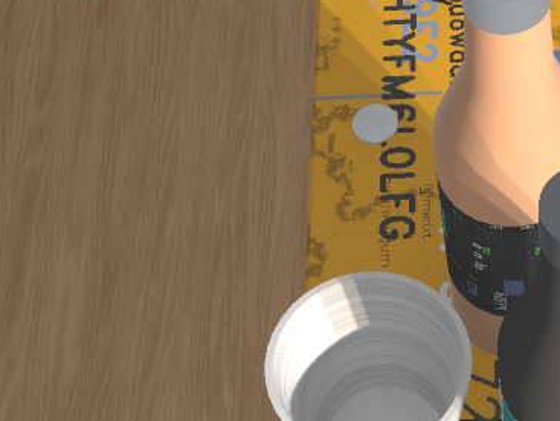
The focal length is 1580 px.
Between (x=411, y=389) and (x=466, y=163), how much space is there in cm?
14.7

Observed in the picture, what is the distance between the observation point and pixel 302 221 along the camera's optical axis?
63.29 inches

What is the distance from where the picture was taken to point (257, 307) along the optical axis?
156.3cm

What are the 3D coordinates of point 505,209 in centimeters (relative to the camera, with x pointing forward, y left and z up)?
(59.1, -8.5, 0.0)

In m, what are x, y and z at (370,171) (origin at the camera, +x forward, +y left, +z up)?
(0.762, -0.043, 0.019)

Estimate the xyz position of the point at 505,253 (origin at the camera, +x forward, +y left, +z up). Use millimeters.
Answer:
(619, -89, -17)

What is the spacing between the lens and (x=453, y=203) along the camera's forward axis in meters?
0.610

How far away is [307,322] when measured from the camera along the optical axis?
645 millimetres

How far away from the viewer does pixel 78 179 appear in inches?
66.03

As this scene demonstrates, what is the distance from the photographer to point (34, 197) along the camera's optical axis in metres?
1.673

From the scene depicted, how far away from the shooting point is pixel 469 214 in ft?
1.986

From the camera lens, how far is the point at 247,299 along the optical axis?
5.149 ft

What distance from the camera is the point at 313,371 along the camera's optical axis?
2.178 ft

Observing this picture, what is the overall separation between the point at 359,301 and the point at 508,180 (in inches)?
3.95
